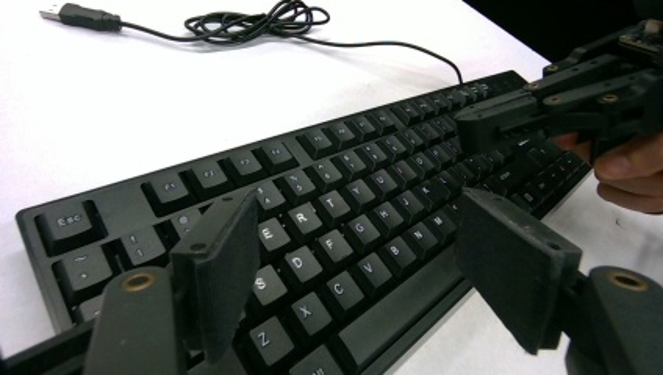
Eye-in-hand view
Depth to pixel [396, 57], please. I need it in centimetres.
34.9 cm.
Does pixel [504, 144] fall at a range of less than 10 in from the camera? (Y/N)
Y.
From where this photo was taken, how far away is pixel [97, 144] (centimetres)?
17.9 cm.
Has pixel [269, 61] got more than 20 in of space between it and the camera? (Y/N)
N.
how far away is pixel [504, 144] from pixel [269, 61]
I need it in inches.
7.4 in.
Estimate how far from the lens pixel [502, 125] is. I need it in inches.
7.2 in.
